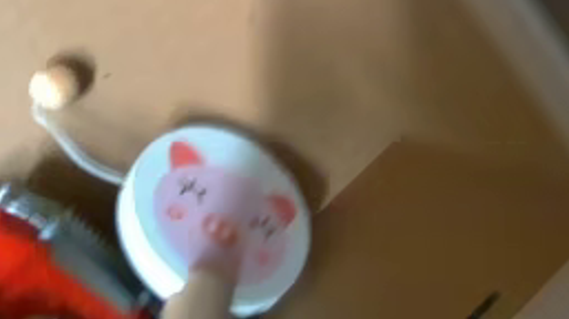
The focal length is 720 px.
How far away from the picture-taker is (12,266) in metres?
0.15

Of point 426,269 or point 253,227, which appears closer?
point 426,269

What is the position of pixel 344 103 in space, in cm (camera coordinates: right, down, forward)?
(1.7, -1.6, 20.7)

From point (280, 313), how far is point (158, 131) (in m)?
0.06

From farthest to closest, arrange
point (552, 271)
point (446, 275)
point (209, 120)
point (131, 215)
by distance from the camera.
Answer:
1. point (209, 120)
2. point (131, 215)
3. point (446, 275)
4. point (552, 271)

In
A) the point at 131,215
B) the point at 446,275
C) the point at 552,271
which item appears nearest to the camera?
the point at 552,271

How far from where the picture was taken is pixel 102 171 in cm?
19.0

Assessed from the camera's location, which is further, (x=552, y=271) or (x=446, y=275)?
(x=446, y=275)

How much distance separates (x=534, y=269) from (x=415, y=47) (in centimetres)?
5.0

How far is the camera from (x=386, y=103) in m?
0.20

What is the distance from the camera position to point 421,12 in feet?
0.44

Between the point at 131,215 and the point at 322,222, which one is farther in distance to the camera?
the point at 322,222

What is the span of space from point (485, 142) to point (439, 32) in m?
0.04

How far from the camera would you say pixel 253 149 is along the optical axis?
0.626ft

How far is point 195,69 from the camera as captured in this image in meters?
0.19

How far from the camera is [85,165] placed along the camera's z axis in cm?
18.9

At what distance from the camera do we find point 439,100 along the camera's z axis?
0.544 feet

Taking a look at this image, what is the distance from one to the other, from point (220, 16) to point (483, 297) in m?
0.10

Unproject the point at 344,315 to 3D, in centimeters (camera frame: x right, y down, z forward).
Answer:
(1.3, 3.4, 16.1)

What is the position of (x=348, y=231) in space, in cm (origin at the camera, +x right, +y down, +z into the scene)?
(1.6, 1.8, 18.8)

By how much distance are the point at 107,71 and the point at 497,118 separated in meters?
0.10

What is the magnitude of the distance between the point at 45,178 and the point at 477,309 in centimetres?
11.4

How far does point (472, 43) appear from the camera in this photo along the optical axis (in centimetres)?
12.5
